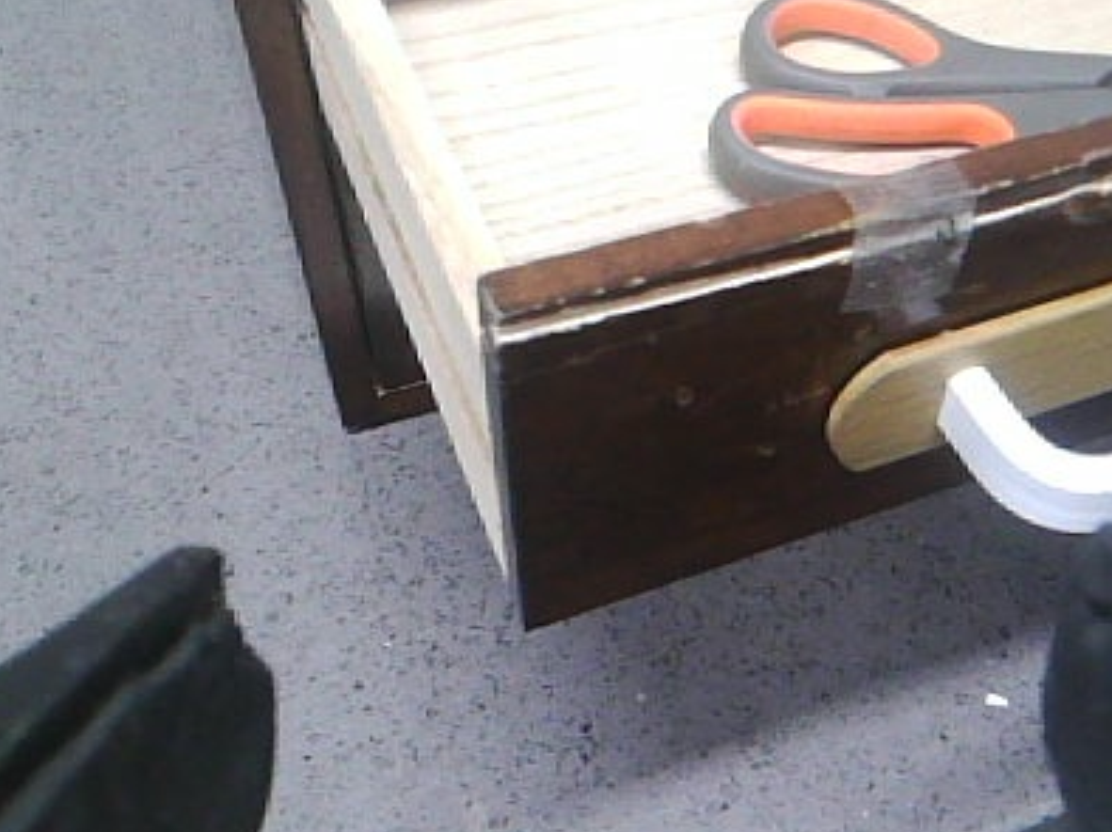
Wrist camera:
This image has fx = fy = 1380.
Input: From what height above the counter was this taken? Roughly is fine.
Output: The camera is 31 cm above the counter.
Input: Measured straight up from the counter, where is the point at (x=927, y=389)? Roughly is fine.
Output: Measured up from the counter, the point at (x=927, y=389) is at 15 cm.
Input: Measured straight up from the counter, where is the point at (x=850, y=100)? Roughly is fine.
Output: Relative to the counter, the height of the point at (x=850, y=100) is 13 cm.
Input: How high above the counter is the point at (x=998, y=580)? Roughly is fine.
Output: Relative to the counter, the height of the point at (x=998, y=580) is 0 cm.
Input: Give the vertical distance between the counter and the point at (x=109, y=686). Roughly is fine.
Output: The point at (x=109, y=686) is 24 cm above the counter.
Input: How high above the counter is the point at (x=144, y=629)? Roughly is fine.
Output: Measured up from the counter, the point at (x=144, y=629) is at 24 cm.
